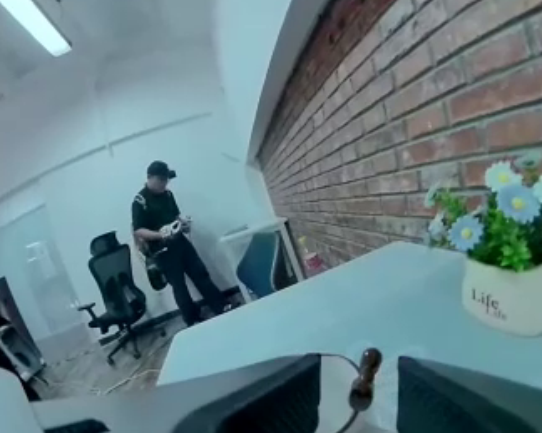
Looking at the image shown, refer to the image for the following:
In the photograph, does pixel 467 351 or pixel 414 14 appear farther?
pixel 414 14

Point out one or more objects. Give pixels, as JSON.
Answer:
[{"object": "dark brown handle", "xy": [365, 375]}]

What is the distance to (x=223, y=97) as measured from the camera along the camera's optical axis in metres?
2.904

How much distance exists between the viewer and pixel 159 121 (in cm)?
286.6

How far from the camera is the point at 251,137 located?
1.834 metres

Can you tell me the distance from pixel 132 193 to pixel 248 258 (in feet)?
7.287

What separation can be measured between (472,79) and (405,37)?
182 millimetres

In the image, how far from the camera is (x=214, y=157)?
9.624 feet

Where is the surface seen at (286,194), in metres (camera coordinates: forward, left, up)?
(1.881, -0.112, 0.160)

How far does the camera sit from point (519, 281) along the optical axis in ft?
0.521

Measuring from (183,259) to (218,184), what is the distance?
0.914 meters

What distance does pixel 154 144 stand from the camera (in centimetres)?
287.9

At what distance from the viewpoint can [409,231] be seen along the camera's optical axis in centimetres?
56.3

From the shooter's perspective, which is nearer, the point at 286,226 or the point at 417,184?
the point at 417,184

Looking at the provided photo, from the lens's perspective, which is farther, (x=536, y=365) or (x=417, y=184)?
(x=417, y=184)

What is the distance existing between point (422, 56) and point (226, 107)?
2814 millimetres

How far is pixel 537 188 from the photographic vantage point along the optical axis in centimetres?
12.0

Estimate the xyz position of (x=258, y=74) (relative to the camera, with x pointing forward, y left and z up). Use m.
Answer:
(1.057, 0.080, 0.607)
